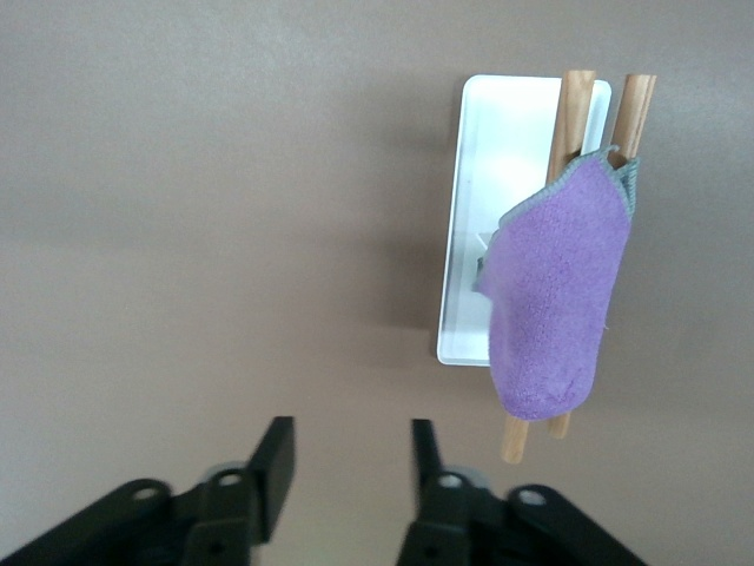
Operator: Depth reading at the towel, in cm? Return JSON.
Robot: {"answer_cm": 24.8}
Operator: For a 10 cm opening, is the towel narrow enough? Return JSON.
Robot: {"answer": true}
